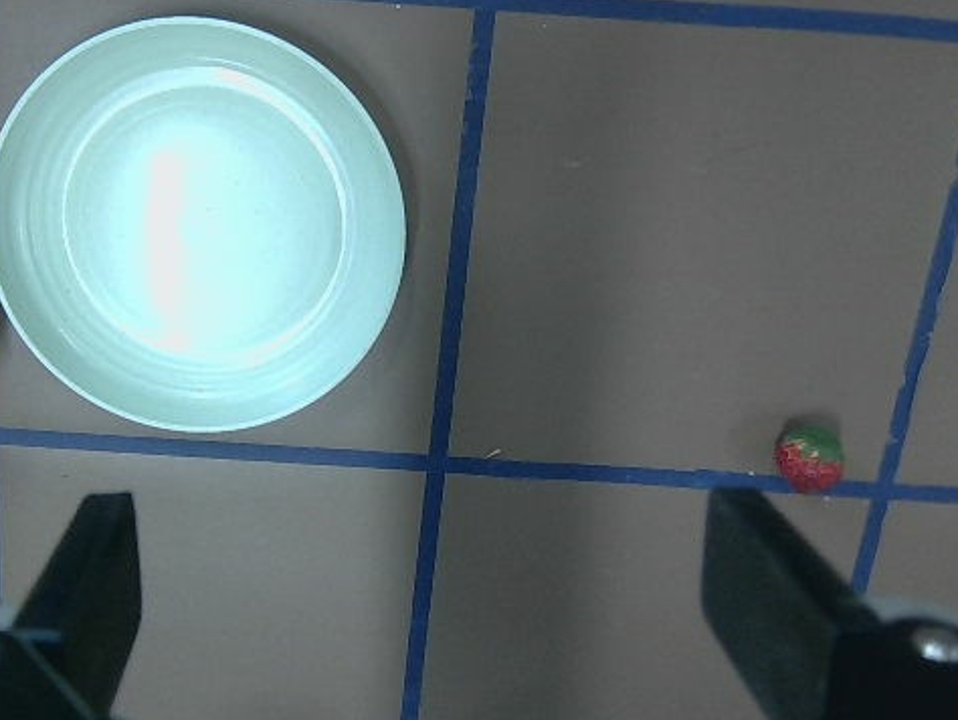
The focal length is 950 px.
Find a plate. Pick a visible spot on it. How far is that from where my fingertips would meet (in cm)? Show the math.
Where the fingertips would meet: at (420, 509), depth ≈ 15.9 cm
Plate: at (195, 231), depth ≈ 45.9 cm
Forward = object depth - fingertip depth = 45.9 - 15.9 = 30.0 cm
Right of the fingertips ≈ -8.8 cm
Down from the fingertips ≈ -6.2 cm
Straight-line distance = √(forward² + right² + down²) = √(30.0² + (-8.8)² + (-6.2)²) = 31.9 cm
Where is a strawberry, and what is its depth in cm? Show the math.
Pixel: (809, 454)
Edges: (809, 427), (809, 492)
Span in the image = 492 - 427 = 65 px
Physical span ≈ 3.2 cm
Distance = focal length × physical span / span in the image = 950 × 3.2 / 65 = 46.8 cm
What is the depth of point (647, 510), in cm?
50.7
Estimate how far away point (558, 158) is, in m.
0.455
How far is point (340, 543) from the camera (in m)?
0.514
